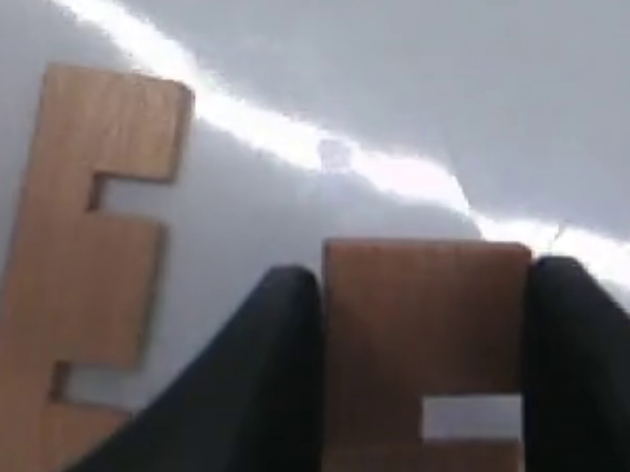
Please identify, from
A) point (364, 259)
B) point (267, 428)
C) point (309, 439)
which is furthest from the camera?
point (364, 259)

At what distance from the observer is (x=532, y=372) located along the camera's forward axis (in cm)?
11.0

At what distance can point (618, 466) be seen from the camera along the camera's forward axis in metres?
0.078

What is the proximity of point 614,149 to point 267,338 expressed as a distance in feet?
0.376

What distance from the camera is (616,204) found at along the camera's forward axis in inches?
7.55

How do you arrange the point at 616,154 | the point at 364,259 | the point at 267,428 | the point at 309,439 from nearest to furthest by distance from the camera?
1. the point at 267,428
2. the point at 309,439
3. the point at 364,259
4. the point at 616,154

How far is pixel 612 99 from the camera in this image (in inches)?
7.59

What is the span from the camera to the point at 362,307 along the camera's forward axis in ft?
0.420

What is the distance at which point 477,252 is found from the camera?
0.426 ft

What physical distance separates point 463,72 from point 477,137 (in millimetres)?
13

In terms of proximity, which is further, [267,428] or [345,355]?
[345,355]

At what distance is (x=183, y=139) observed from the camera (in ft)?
0.646

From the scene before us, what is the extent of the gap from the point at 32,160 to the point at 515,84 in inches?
3.61

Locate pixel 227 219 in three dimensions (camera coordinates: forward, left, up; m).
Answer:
(0.196, 0.016, 0.003)

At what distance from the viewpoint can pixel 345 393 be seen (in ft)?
0.418

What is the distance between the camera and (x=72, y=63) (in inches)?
7.76

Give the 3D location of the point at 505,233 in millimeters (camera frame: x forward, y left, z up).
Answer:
(193, -35, 0)

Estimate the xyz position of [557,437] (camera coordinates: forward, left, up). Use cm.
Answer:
(10.1, -2.3, -1.9)

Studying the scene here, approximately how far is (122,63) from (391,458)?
10.3 cm

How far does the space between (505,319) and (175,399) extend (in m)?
0.051

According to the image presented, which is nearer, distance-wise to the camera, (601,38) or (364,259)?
(364,259)

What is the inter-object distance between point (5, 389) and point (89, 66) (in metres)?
0.060

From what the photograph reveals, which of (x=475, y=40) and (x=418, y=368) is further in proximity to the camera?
(x=475, y=40)
